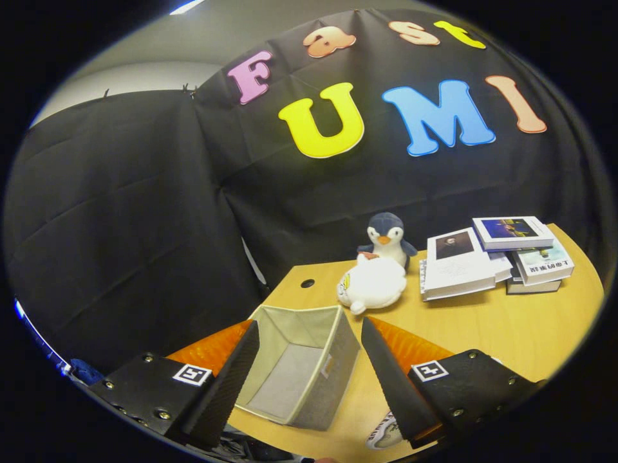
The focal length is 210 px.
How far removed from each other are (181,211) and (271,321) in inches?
29.60

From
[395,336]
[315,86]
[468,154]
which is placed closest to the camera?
[395,336]

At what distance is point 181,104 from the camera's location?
2.706 feet

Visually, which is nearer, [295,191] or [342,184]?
[342,184]

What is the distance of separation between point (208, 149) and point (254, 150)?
0.332 meters

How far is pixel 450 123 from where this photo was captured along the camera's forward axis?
508mm

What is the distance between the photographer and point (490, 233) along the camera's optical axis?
0.404 metres

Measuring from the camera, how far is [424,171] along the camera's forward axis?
640mm

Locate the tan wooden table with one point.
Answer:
[490, 321]

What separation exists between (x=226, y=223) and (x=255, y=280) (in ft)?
1.331

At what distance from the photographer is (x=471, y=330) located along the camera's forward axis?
0.956 ft

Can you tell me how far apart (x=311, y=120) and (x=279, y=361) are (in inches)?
36.65

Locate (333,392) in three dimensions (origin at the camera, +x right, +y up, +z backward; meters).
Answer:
(0.039, -0.296, -0.241)

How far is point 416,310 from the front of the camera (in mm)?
437

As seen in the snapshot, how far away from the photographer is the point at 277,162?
88.1cm

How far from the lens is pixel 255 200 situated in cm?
102.3

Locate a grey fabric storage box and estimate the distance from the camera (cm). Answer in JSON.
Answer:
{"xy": [304, 367], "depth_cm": 38.4}

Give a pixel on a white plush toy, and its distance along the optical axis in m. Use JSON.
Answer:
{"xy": [373, 284], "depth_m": 0.480}

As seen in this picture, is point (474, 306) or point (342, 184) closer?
point (474, 306)

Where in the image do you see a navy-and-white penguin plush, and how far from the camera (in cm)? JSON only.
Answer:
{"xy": [386, 236], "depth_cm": 55.4}

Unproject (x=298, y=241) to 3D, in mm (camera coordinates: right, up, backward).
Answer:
(-51, -55, -1014)
